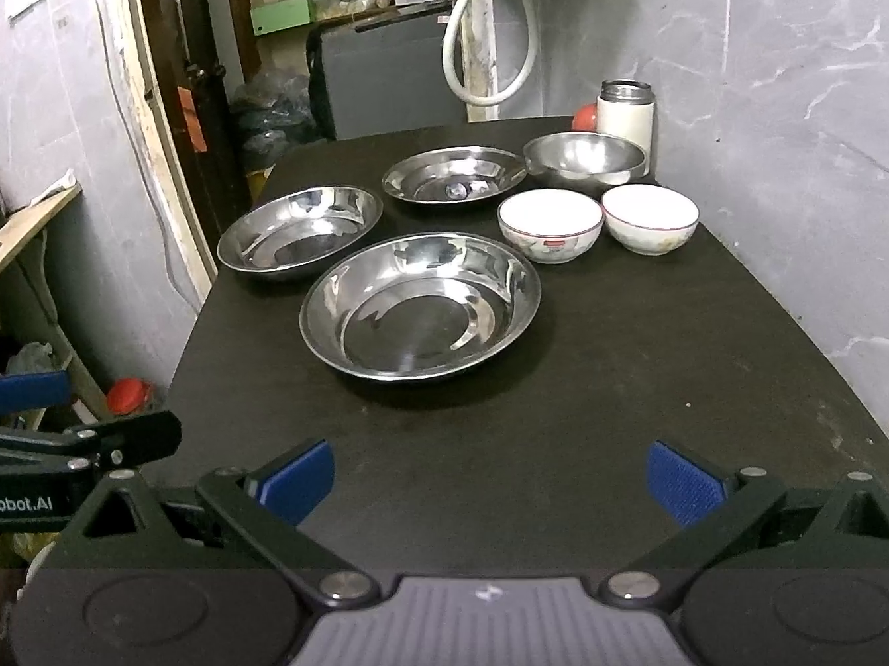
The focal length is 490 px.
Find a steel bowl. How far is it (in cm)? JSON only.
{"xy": [412, 308], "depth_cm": 36.0}
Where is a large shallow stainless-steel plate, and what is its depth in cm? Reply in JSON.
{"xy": [468, 173], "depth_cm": 55.0}
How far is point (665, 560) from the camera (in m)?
0.060
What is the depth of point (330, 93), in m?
1.189
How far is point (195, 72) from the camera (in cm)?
127.7
